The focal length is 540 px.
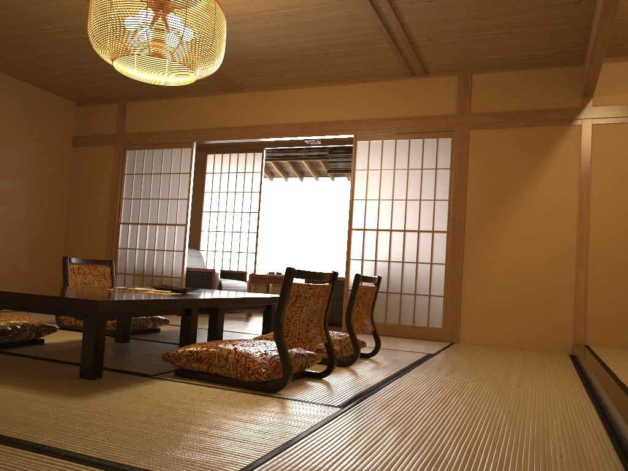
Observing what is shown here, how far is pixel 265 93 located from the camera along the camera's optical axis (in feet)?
19.1

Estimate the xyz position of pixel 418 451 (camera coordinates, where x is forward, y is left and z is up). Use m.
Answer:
(1.66, -0.32, -0.63)

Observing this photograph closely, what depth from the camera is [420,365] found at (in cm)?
338

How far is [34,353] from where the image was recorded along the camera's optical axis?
2.94 metres

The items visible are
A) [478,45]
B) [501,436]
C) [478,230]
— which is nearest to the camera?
[501,436]

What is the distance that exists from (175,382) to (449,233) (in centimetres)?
324

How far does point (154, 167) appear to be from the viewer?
32.6 ft

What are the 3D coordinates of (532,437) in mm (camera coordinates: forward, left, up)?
(1890, -760, -665)

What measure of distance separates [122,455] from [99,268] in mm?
3262

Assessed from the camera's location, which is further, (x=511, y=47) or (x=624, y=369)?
(x=511, y=47)

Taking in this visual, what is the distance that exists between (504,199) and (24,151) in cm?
520

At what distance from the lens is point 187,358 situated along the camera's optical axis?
251cm

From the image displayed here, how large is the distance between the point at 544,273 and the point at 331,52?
2669 millimetres

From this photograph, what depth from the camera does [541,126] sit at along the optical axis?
4.73 meters

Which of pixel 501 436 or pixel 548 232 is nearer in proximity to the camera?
pixel 501 436

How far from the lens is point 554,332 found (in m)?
4.57

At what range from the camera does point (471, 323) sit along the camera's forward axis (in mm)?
4830

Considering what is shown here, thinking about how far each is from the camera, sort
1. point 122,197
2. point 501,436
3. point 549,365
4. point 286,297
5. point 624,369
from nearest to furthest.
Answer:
point 501,436
point 286,297
point 624,369
point 549,365
point 122,197

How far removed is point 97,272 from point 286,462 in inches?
134

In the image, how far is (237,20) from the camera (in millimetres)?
4318

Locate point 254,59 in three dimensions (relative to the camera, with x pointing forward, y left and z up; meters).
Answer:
(5.09, 0.56, 1.75)

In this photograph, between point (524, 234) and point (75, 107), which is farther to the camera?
point (75, 107)

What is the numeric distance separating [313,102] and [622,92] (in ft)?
9.16
